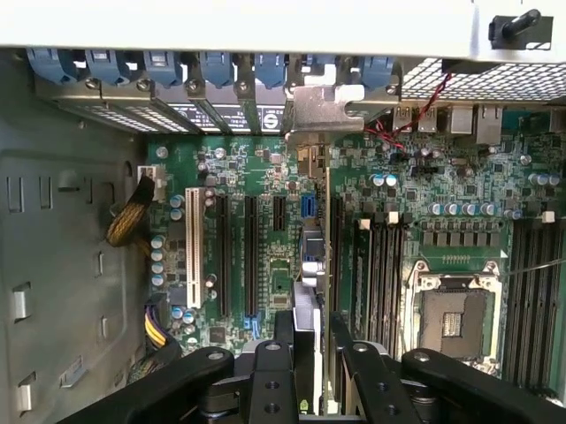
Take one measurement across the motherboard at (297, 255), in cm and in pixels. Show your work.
True span ≈ 30.7 cm
Edges: (151, 255), (560, 255)
Span in pixels = 560 - 151 = 409 px
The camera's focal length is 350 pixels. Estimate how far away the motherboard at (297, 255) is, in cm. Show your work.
Depth = focal length × true span / span in pixels = 350 × 30.7 / 409 = 26.3 cm
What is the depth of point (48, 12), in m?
0.10
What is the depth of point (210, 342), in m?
0.26
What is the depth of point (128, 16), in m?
0.10
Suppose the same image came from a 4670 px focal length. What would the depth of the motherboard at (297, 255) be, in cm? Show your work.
Depth = focal length × true span / span in pixels = 4670 × 30.7 / 409 = 350.5 cm
